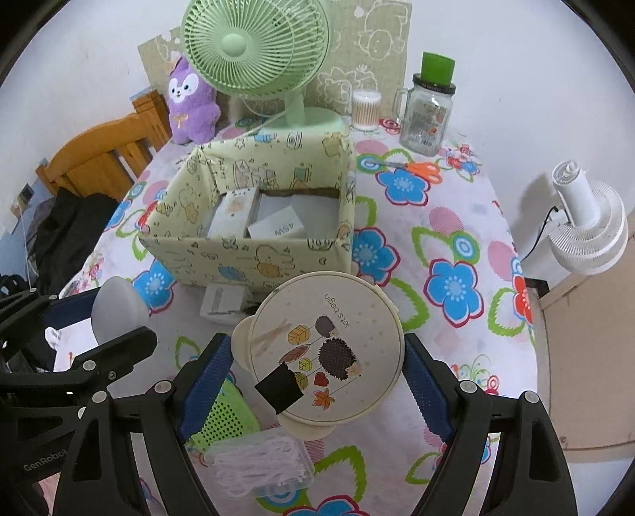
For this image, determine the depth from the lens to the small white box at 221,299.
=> 0.230m
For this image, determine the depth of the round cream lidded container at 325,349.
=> 0.106m
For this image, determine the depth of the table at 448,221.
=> 0.294m
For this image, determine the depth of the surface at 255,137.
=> 0.246m
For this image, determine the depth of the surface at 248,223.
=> 0.273m
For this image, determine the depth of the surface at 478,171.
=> 0.351m
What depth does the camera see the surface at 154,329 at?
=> 0.243m
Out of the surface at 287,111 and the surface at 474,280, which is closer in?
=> the surface at 474,280
